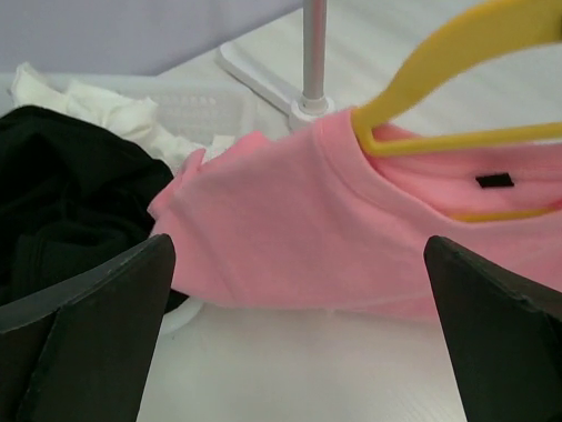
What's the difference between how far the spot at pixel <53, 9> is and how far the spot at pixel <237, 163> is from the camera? It's 260 mm farther away.
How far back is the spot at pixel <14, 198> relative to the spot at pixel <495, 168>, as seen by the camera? Estimated 142 mm.
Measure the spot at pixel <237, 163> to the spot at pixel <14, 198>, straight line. Close to 219 mm.
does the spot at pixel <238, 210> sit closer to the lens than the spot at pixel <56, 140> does yes
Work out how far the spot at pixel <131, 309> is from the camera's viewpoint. Somewhere near 116 mm.
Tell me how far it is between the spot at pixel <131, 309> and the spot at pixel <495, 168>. About 182 mm apart.
